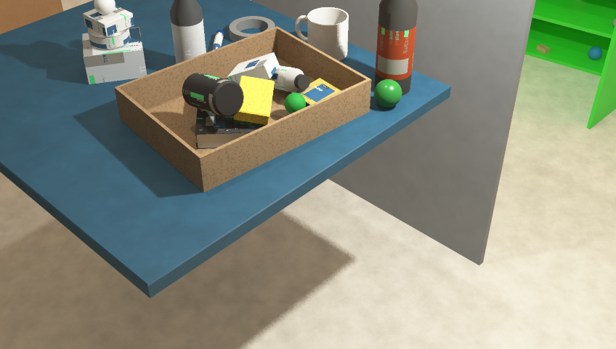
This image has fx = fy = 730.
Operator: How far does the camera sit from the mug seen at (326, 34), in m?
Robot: 1.60 m.
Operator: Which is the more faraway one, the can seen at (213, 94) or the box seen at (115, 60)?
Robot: The box.
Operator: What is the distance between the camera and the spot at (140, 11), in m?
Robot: 1.85 m.
